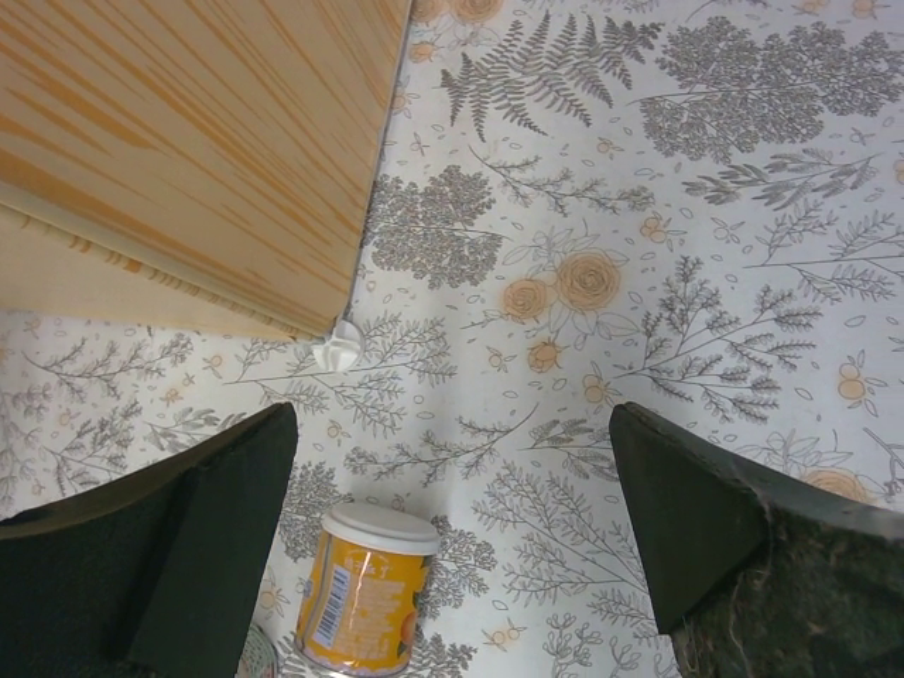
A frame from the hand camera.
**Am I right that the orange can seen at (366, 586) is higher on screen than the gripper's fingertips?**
No.

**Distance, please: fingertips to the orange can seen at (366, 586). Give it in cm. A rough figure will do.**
17 centimetres away.

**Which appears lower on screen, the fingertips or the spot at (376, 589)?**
In the camera image, the spot at (376, 589) appears lower than the fingertips.

